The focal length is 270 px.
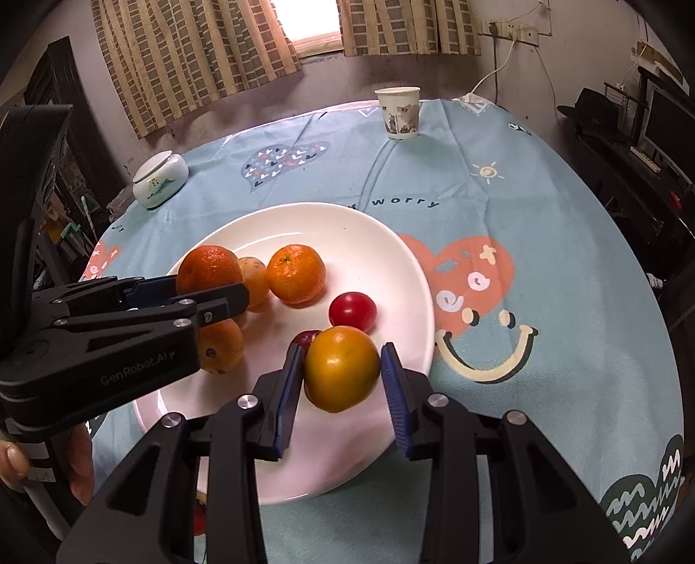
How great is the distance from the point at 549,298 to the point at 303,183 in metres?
0.319

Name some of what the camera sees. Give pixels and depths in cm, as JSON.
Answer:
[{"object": "round yellow-orange fruit", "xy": [341, 369], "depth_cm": 10.6}]

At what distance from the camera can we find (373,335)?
183mm

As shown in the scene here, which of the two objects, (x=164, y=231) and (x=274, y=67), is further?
(x=274, y=67)

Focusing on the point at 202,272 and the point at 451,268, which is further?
the point at 451,268

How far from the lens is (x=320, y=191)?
323 millimetres

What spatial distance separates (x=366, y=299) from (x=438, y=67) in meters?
1.044

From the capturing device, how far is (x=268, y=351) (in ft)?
0.638

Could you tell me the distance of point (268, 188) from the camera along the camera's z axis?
14.25 inches

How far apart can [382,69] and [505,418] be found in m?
1.103

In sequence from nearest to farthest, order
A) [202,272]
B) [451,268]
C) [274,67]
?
[202,272], [451,268], [274,67]

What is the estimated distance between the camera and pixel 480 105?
411 millimetres

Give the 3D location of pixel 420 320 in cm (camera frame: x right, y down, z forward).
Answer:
(4.7, 2.3, 15.9)

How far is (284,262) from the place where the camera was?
193 mm

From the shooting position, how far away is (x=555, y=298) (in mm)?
163

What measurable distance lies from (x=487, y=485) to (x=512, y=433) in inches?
3.80

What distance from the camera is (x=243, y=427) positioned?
0.064 meters

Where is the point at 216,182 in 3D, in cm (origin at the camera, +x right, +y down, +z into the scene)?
(-23.2, -18.5, 42.2)
